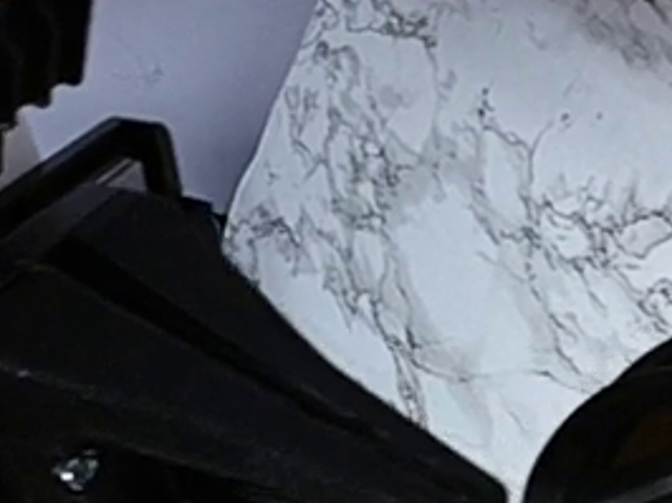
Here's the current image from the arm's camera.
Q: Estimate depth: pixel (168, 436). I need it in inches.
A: 4.7 in
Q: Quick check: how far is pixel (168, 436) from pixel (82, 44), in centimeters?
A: 5.8 cm
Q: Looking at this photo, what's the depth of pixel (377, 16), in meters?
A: 0.520 m
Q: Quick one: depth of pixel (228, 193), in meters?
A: 0.729 m
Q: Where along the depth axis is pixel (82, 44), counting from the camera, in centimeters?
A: 12.4 cm
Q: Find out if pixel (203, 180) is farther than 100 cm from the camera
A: No
